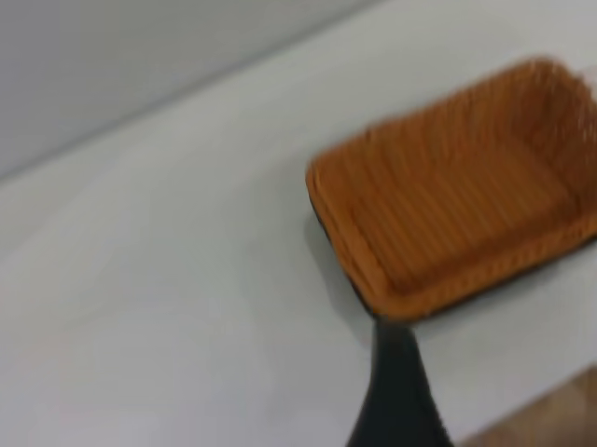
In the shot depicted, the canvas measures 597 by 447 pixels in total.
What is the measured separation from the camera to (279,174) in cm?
75.2

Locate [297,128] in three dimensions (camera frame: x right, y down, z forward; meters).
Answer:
(-0.011, -0.140, 0.781)

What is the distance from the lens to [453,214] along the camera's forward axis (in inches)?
27.27

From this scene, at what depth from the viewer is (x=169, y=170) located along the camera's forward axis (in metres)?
0.767

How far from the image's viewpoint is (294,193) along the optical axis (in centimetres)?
73.7

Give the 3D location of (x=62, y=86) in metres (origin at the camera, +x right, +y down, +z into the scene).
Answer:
(-0.304, -0.182, 0.725)

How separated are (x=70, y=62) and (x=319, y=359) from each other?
1.534 ft

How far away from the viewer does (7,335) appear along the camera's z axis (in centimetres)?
68.6

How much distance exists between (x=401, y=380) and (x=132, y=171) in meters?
0.724

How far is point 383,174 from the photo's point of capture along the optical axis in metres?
0.688

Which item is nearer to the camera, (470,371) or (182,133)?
(470,371)

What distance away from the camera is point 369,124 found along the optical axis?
2.537ft

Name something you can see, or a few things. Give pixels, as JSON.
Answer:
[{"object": "brown strip", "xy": [560, 410]}]

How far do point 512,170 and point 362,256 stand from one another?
0.786 feet

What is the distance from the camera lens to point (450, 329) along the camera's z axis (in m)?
0.648

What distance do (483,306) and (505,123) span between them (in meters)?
0.232

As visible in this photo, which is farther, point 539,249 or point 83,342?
point 83,342
